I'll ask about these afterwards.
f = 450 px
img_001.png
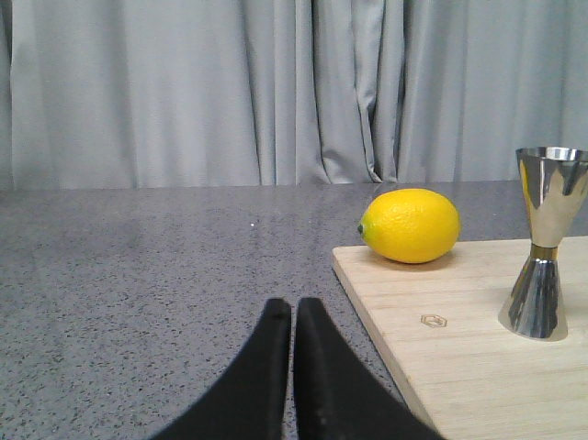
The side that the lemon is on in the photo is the right.
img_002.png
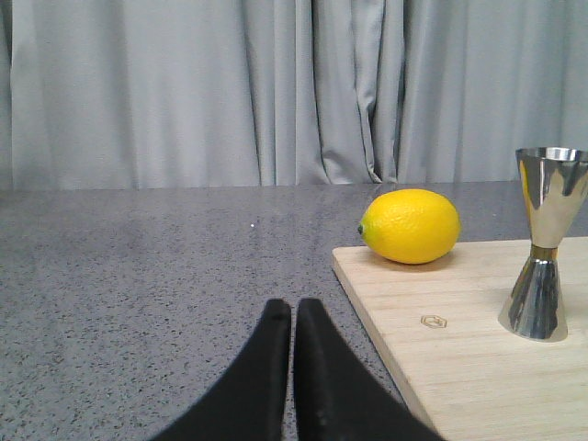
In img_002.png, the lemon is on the right.
